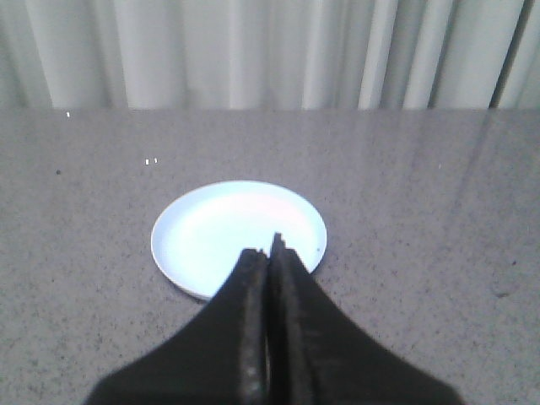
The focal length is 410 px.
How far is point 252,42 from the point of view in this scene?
682 mm

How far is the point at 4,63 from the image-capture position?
0.71m

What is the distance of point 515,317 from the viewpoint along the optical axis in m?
0.38

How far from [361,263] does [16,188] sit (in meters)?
0.43

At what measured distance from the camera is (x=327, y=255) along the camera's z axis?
441 mm

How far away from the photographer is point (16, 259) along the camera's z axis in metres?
0.43

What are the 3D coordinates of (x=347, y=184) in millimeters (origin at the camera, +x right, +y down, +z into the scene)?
(101, 1, 548)

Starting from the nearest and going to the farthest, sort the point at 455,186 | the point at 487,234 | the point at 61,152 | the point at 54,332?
the point at 54,332 → the point at 487,234 → the point at 455,186 → the point at 61,152

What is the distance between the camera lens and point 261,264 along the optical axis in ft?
0.36

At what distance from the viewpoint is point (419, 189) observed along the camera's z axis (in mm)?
542

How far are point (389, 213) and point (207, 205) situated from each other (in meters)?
0.22

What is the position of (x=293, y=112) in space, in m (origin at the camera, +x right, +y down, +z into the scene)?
(0.040, -0.125, 0.727)

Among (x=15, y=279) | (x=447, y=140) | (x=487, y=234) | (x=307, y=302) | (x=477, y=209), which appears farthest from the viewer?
(x=447, y=140)

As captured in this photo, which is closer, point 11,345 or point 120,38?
point 11,345

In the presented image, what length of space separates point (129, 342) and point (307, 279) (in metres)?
0.30

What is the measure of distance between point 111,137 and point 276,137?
25.3cm

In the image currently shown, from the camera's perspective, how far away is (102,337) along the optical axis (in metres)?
0.35

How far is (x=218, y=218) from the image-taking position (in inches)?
19.06

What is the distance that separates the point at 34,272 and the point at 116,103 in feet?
1.36

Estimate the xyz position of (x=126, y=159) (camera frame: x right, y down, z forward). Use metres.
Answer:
(-0.205, -0.035, 0.588)

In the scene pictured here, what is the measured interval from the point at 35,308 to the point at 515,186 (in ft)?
1.88

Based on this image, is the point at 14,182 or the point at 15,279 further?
the point at 14,182
